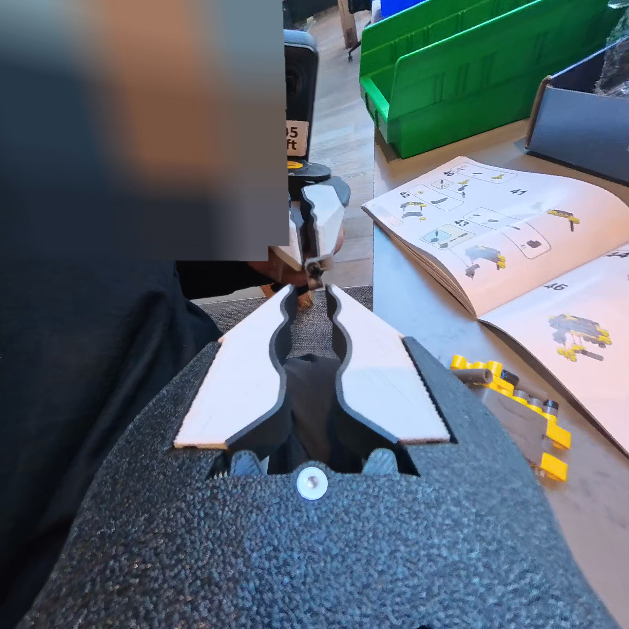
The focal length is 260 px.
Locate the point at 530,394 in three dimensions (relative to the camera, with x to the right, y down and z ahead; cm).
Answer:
(11.6, 4.3, 14.1)

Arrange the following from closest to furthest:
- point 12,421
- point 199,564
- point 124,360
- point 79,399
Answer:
point 199,564, point 12,421, point 79,399, point 124,360

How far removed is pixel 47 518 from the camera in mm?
140

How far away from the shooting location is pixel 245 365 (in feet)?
0.276

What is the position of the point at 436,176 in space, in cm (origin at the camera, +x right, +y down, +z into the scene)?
(13.6, -15.3, 29.3)

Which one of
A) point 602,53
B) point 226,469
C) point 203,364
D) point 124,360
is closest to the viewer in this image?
point 226,469

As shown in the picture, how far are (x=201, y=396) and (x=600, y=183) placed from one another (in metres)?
0.340

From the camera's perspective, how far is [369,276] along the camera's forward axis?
1152 mm

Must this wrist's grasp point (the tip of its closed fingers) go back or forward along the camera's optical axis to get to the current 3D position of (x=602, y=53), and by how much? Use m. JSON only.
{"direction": "forward", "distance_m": 0.076}

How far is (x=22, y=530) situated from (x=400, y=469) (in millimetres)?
192

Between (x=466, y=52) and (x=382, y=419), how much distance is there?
35.9 cm

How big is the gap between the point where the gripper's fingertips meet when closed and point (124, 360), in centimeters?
13.0

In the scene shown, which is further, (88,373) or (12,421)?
(88,373)

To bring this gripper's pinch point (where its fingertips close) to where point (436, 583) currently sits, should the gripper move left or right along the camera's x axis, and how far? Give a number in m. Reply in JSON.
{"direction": "right", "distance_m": 0.019}

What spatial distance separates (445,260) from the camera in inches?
7.79

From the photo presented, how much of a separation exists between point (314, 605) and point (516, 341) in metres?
0.190

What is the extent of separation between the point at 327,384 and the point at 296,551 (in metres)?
0.286

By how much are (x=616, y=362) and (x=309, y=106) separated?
261mm

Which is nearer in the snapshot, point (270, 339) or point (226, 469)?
point (226, 469)

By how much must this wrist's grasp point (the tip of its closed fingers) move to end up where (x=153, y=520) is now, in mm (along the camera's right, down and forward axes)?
(-28, 50, -106)

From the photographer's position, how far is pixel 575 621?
1.48 inches

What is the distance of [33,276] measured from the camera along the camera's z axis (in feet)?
0.458

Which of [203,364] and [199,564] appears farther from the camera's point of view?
[203,364]

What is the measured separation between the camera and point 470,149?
1.017 feet

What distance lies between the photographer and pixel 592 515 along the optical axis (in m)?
0.120

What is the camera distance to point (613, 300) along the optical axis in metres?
0.155

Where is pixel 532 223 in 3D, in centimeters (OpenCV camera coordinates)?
(16.0, -6.6, 19.3)
